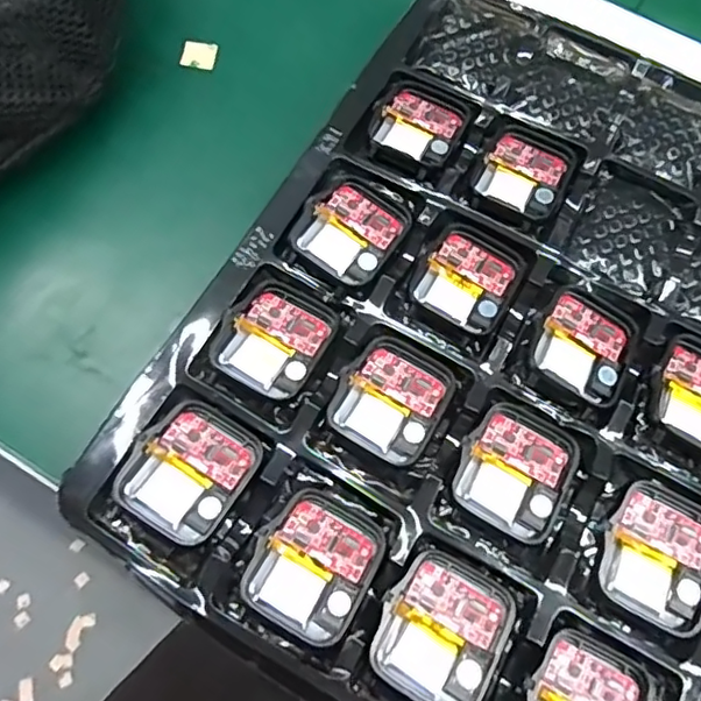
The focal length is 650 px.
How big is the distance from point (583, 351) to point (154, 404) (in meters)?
0.158

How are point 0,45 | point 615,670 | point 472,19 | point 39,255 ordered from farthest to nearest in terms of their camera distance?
1. point 472,19
2. point 39,255
3. point 0,45
4. point 615,670

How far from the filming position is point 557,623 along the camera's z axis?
210 mm

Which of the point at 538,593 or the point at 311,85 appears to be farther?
the point at 311,85

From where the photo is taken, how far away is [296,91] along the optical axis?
320 millimetres

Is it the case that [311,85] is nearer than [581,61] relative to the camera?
No

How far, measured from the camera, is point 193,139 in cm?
29.5

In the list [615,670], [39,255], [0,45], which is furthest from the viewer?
[39,255]

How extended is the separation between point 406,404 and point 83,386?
0.129 m

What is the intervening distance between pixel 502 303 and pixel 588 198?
66 millimetres

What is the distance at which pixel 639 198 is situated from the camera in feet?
0.874

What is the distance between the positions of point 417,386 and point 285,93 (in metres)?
0.172

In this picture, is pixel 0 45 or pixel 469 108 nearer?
pixel 0 45

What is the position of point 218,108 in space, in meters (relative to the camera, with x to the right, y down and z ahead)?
(-0.063, -0.115, 0.305)

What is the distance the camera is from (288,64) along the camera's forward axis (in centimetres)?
32.5

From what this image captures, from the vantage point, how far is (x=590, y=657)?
0.211 m

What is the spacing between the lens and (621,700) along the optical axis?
0.207 meters

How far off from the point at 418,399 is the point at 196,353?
0.083m

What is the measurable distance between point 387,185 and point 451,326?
0.228 feet

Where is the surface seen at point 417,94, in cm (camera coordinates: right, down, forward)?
(3.0, -11.4, 28.1)

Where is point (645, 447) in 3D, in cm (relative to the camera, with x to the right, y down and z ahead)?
(10.8, 3.5, 23.4)

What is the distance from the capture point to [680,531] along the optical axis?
219 millimetres

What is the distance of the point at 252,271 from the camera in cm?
25.1
